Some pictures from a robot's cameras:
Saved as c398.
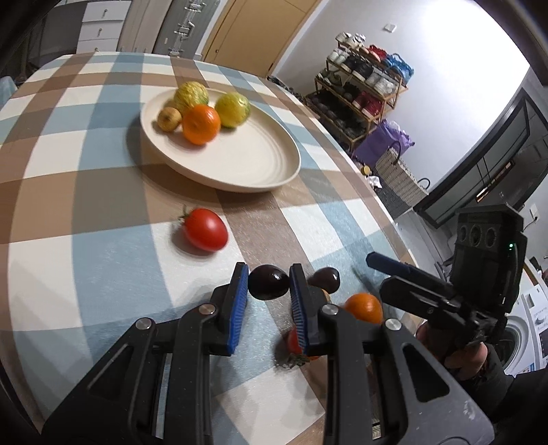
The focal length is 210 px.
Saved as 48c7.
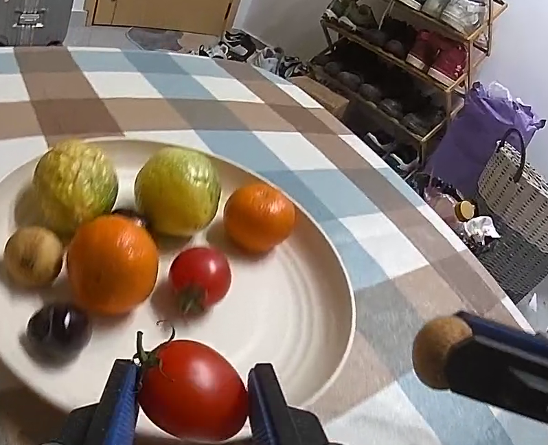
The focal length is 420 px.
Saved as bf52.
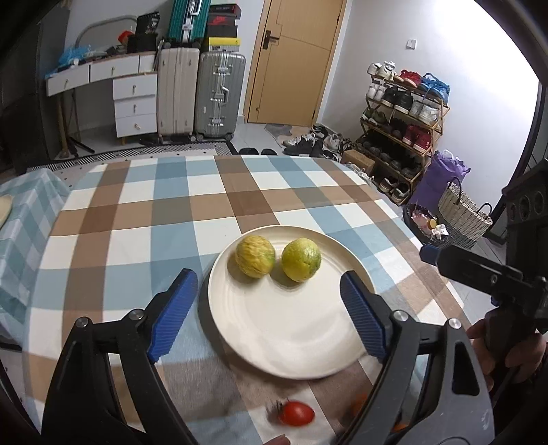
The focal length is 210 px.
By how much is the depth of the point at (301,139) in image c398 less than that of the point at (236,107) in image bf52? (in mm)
1125 mm.
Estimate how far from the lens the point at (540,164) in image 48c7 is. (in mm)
1386 mm.
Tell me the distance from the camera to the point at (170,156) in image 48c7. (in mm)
219 mm.
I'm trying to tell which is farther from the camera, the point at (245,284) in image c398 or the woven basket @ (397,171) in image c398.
The woven basket @ (397,171) in image c398.
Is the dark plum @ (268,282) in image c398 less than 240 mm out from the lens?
Yes.
